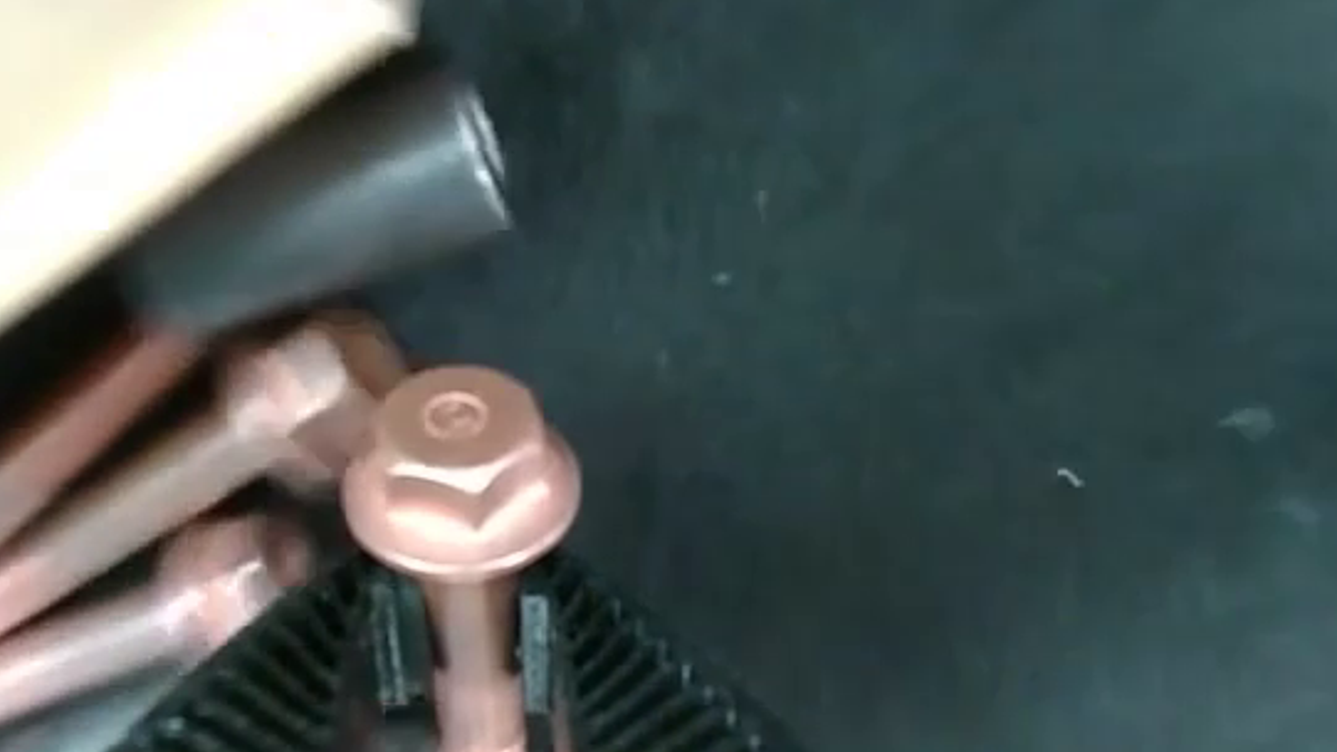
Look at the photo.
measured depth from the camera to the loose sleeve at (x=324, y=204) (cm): 11.6
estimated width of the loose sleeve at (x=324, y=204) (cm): 1.8
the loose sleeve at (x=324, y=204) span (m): 0.042
